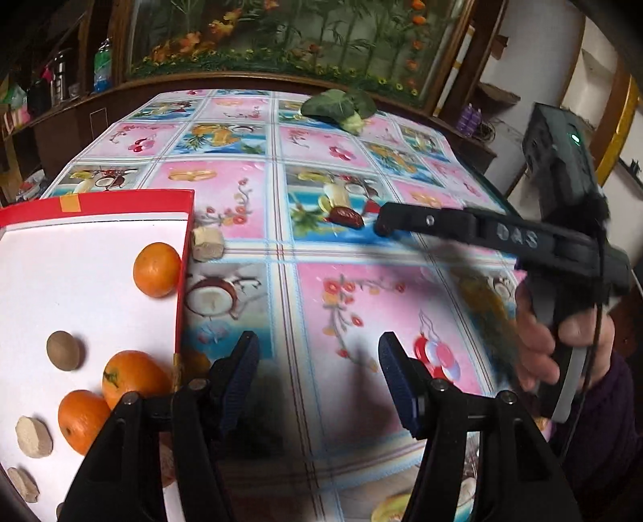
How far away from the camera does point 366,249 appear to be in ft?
0.679

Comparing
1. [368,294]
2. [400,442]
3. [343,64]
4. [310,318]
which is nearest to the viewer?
[400,442]

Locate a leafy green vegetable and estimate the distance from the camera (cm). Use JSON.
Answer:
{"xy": [339, 106], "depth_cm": 38.1}

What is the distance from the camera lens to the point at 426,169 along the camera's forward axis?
0.396m

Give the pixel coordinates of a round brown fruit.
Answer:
[64,349]

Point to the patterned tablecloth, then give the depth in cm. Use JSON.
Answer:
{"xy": [341, 304], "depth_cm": 16.4}

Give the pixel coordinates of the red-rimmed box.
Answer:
(92, 201)

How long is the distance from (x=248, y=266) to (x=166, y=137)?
274 mm

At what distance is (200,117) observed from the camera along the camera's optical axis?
33.1 centimetres

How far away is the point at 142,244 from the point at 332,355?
6.00 inches

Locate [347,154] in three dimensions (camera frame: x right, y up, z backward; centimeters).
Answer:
(4.1, 17.1, -33.2)

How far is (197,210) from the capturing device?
7.46 inches

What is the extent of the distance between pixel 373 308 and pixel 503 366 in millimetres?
135

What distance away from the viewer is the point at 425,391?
0.231ft

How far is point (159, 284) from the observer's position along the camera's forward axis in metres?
0.115

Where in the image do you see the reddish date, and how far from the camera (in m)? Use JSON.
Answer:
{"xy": [347, 219], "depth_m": 0.213}

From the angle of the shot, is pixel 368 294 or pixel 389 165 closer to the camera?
pixel 368 294

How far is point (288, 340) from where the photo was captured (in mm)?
139

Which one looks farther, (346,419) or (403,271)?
(403,271)

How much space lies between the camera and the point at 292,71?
0.951 m

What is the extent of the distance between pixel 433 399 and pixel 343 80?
56.63 inches

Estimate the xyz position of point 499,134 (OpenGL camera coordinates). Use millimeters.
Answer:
(1274, 969, -1193)
